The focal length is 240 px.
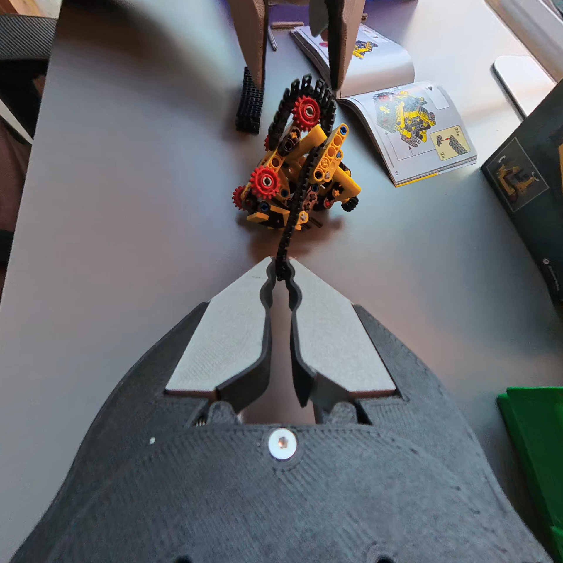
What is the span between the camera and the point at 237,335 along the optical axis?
81 millimetres

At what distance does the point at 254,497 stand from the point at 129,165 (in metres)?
0.23

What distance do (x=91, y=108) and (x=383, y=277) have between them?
292mm

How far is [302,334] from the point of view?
0.08 meters

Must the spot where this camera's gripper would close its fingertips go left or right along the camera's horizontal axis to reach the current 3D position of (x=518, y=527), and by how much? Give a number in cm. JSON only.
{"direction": "right", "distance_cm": 4.3}

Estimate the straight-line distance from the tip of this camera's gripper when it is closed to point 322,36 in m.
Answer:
0.18

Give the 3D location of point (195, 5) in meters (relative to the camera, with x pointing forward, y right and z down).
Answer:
(0.280, -0.102, -0.327)

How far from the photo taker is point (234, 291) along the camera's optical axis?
4.03 inches

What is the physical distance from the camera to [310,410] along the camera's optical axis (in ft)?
0.48

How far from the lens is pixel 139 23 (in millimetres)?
258

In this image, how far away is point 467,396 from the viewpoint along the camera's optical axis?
0.16m

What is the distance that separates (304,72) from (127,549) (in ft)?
1.16

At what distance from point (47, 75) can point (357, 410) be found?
0.36 m

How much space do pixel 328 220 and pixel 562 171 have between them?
0.17 meters

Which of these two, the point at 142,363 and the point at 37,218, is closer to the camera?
the point at 142,363

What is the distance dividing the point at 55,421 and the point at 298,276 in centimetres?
15.6

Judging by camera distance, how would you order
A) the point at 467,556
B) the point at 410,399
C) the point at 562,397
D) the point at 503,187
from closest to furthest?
the point at 467,556 < the point at 410,399 < the point at 562,397 < the point at 503,187

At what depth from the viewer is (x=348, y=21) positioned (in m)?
0.12

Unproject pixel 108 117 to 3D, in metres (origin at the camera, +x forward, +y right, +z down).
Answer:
(0.209, -0.153, -0.145)

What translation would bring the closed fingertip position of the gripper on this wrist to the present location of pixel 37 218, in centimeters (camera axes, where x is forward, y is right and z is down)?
(1.7, -17.5, -3.1)

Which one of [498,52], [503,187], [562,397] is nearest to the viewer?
[562,397]

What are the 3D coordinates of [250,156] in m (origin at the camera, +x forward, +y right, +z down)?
(0.210, -0.028, -0.111)

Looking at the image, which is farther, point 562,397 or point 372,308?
point 372,308

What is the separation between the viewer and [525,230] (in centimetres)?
20.3

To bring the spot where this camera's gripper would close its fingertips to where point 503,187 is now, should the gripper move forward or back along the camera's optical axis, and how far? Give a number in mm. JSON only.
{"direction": "forward", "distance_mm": 61}

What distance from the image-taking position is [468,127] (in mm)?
254

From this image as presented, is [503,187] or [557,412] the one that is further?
[503,187]
